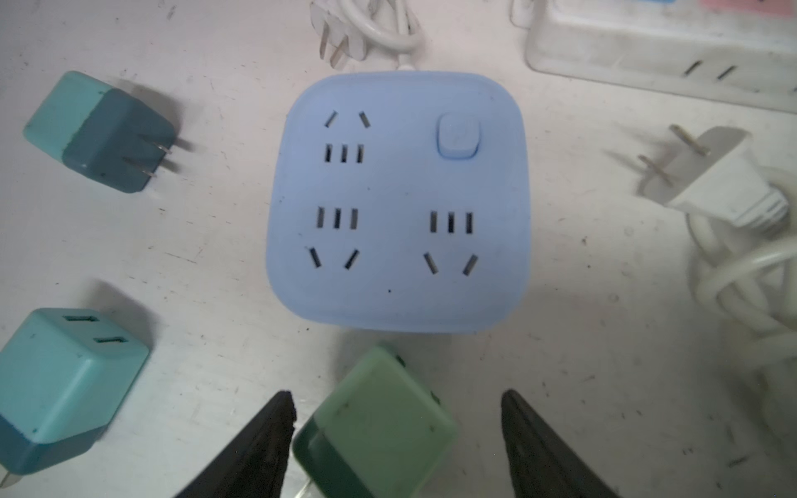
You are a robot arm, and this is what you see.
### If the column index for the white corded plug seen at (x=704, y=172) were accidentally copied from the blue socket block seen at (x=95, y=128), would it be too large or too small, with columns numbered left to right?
too small

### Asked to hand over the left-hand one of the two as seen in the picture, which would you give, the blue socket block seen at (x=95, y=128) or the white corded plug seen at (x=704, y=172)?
the blue socket block

